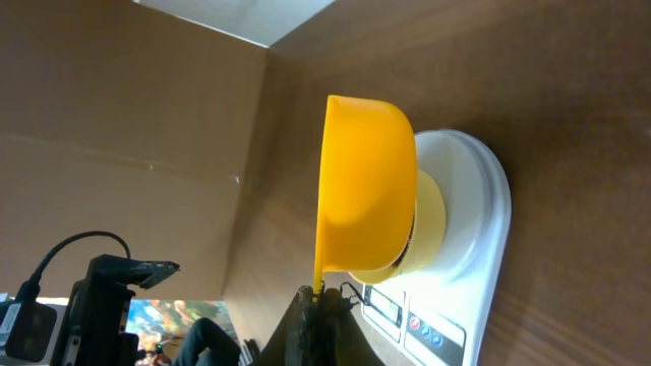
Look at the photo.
the yellow scoop near (367, 181) maximum length (m):
0.06
the white scale near (428, 310) or the yellow scoop near (367, 181) nearer camera:
yellow scoop
width across the yellow scoop near (367, 181) (m):
0.03
